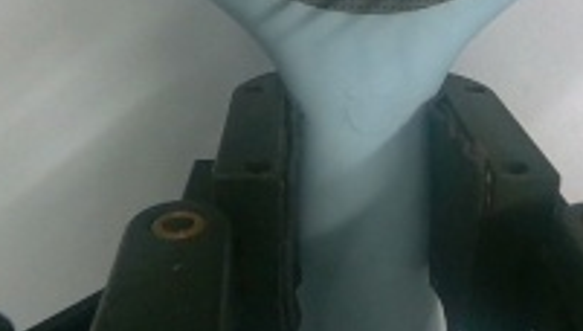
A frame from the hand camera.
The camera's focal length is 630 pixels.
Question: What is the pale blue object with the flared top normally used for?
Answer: Brushing hair

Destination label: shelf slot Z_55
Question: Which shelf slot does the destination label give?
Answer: The label gives shelf slot Z_55.

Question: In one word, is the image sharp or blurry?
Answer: Blurry

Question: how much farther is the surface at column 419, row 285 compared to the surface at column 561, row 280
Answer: 2.1cm

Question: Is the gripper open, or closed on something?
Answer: Closed on a pale blue object

